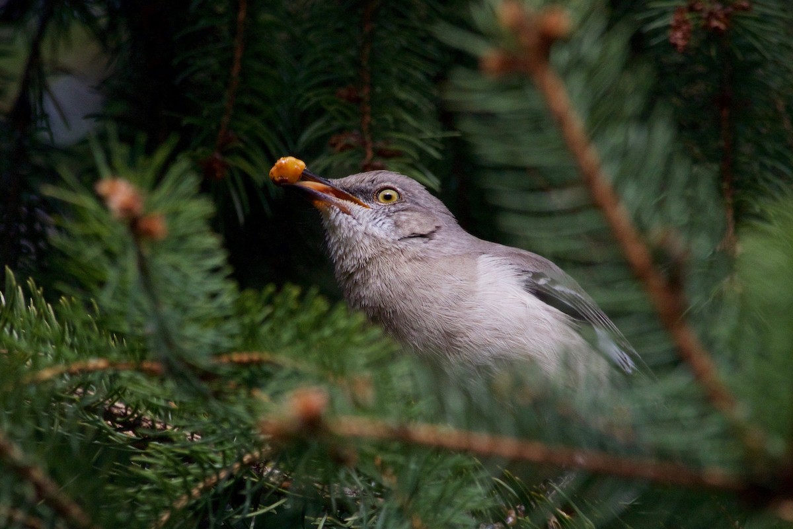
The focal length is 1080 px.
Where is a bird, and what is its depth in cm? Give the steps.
Pixel: (456, 282)
Edge pixels: (288, 185), (628, 373)
Span in pixels = √((628 − 288)² + (373 − 185)²) = 389 px
True span ≈ 12.5 cm
Depth = focal length × true span ÷ span in pixels = 1080 × 12.5 ÷ 389 = 34.7 cm
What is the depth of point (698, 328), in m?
0.20
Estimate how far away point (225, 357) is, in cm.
21.7
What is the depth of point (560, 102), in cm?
19.8
